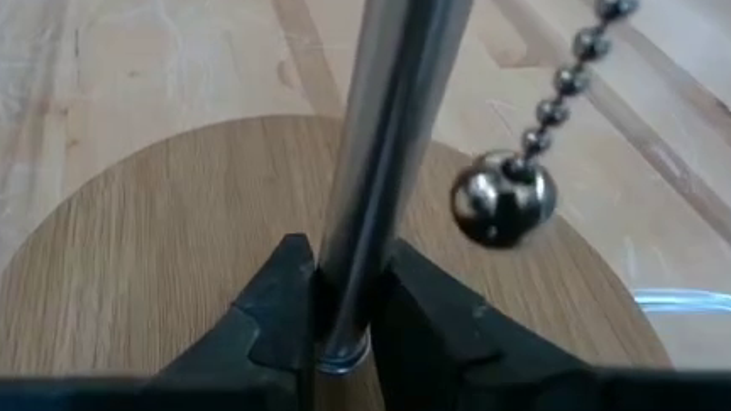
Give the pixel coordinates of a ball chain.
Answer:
[505,198]

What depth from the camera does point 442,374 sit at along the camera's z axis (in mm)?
67

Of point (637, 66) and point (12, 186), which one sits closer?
point (12, 186)

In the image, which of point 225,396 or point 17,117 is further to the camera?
point 17,117

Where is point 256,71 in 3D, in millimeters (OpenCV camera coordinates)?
(-46, -56, 220)

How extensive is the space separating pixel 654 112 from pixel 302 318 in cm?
22.1

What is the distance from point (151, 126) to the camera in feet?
0.624

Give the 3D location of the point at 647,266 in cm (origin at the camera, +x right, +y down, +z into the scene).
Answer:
(8.8, 1.9, 18.3)

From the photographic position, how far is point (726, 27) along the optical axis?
30.1cm

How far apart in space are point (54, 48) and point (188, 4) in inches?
2.64

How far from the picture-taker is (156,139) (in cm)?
18.6

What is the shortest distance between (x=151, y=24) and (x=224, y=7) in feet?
0.121

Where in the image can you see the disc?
[144, 257]

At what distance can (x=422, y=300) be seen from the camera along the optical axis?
0.075 metres

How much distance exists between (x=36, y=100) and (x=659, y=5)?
31.8 centimetres

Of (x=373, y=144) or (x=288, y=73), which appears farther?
(x=288, y=73)

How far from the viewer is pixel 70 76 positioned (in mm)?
202

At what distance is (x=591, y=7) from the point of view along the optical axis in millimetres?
299

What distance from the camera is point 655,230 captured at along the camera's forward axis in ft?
0.635
